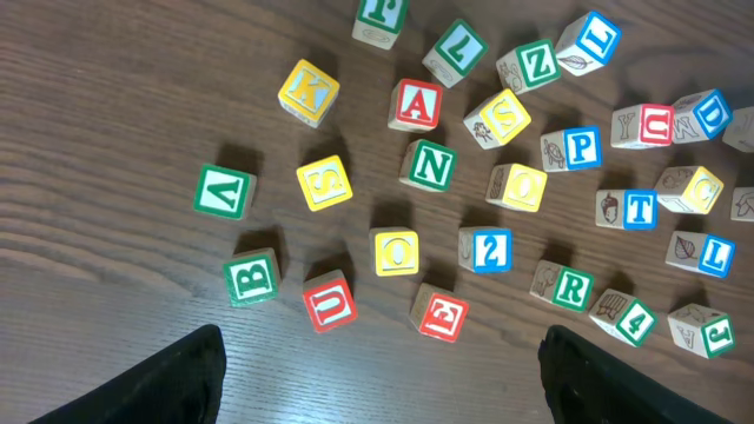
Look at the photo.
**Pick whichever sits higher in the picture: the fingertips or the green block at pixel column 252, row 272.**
In the picture, the green block at pixel column 252, row 272 appears higher than the fingertips.

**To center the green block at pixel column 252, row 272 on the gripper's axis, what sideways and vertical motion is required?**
It's 8.2 centimeters to the left and 7.1 centimeters down.

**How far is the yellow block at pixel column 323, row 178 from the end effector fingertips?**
It's 17.0 centimeters.

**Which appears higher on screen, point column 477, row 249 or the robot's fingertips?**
Point column 477, row 249 is higher in the photo.

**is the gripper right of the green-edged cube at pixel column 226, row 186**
Yes.

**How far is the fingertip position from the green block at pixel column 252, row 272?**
Around 17.2 centimeters, I'd say.

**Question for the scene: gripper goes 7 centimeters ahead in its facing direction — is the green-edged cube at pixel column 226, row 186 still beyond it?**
Yes.

